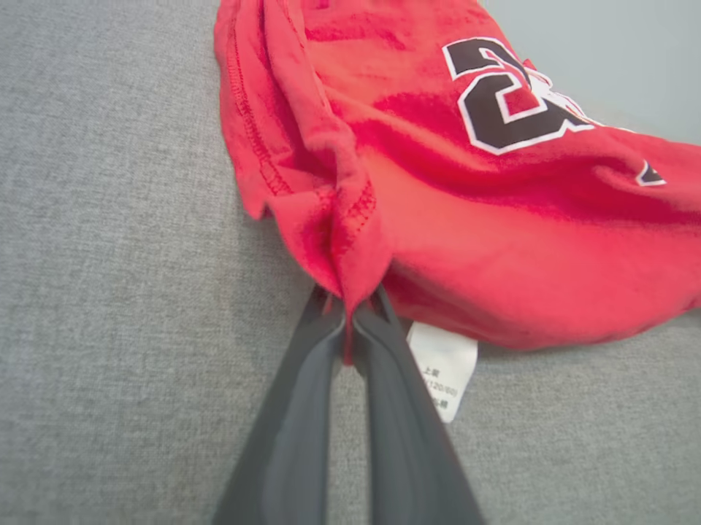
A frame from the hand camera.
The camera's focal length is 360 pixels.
Query: Of the red fabric at column 423, row 181 and the spot at pixel column 466, row 415, which has the smaller depth?
Result: spot at pixel column 466, row 415
Query: what's the real distance the white care label at column 446, row 372 to the red fabric at column 423, row 181
Use millimetres. Just the number.
Result: 98
Query: Give the depth of the white care label at column 446, row 372 relative to the camera. Use millimetres. Just the number.
Result: 133
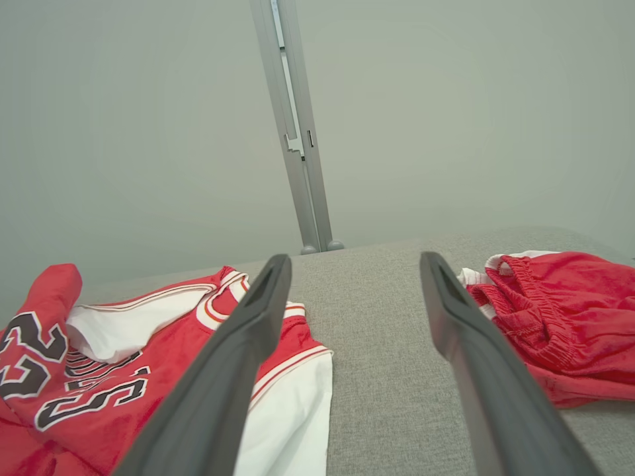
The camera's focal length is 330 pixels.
Query: Of the jersey at column 120, row 370 and the spot at pixel column 75, row 53, which has the smaller depth?
Result: jersey at column 120, row 370
Query: what's the real distance the jersey at column 120, row 370 to the spot at pixel column 499, row 279
Use millimetres. Just the number.
Result: 355
Query: Give the depth of the spot at pixel column 391, row 58 relative to the camera. Use millimetres. Just the number.
Result: 627
